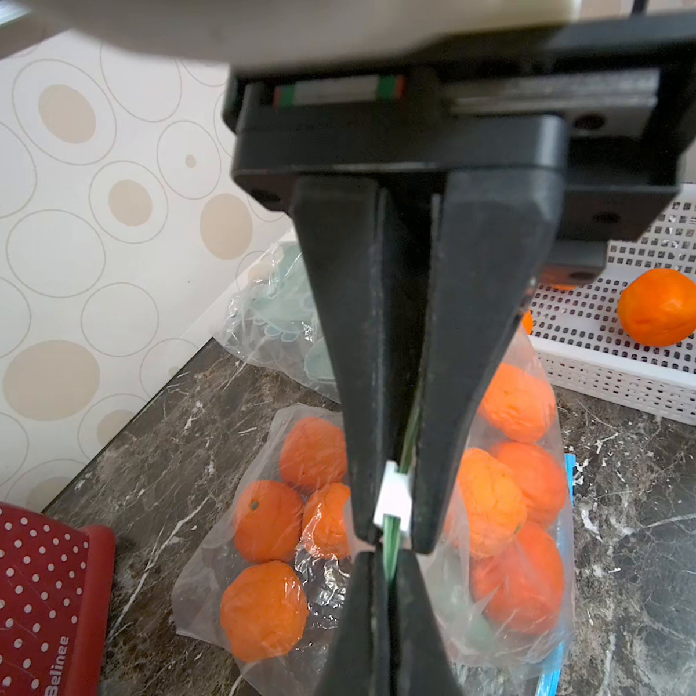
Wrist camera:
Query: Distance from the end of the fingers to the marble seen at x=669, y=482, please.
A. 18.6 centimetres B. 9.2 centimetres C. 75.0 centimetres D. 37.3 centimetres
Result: D
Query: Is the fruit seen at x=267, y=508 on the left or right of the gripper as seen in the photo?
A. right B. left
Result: B
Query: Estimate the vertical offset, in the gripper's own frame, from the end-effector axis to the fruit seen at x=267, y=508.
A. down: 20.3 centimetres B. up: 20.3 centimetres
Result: A
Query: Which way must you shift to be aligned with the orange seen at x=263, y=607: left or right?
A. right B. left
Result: B
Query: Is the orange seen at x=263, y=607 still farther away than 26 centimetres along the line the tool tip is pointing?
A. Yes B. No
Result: B
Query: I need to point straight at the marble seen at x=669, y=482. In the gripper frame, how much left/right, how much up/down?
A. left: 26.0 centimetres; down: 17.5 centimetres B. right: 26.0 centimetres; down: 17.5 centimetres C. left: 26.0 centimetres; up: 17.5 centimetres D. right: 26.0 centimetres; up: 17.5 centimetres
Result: B
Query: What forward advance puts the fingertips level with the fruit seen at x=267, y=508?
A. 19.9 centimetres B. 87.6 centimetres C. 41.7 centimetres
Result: A
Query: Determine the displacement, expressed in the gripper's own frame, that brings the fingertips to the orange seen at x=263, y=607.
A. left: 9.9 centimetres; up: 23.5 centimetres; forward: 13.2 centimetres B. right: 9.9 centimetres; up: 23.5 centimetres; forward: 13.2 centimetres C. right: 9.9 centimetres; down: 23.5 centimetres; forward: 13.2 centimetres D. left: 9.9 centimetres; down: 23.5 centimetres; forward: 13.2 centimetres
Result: D
